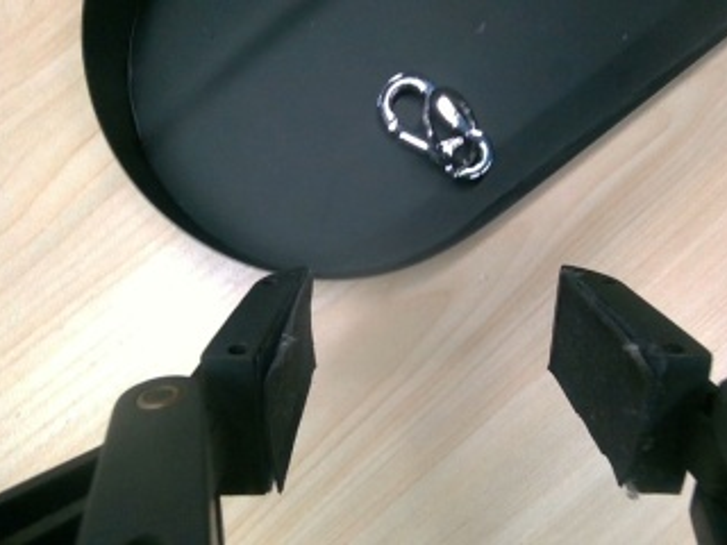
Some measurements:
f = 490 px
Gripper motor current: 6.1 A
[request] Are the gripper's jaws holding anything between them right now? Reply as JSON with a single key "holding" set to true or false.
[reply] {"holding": false}
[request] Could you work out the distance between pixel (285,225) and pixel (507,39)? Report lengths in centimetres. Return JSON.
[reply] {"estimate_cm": 11.1}
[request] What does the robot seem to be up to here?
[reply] Possibly picking up a small metal clasp
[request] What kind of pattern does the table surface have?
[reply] It has a pale wood grain with streaks running diagonally.
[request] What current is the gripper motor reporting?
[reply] The gripper motor is reporting 6.1 A.
